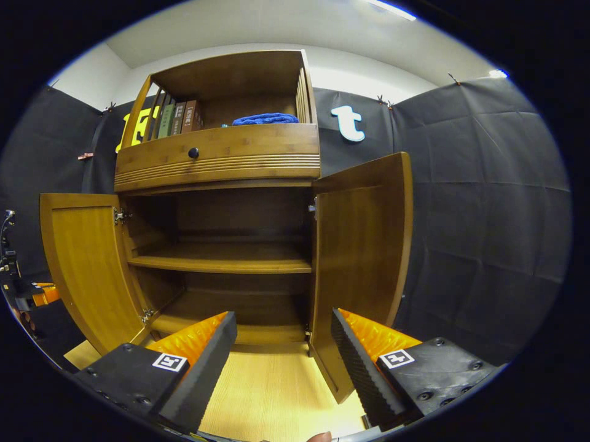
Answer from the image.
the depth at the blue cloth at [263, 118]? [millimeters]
481

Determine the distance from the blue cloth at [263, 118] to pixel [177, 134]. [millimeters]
354

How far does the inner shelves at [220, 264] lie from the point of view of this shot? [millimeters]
461

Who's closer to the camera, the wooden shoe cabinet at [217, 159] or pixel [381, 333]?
pixel [381, 333]

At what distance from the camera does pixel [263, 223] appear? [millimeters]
793

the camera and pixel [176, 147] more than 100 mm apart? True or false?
true

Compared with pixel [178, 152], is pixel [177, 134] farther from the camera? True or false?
true

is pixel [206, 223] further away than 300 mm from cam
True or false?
true

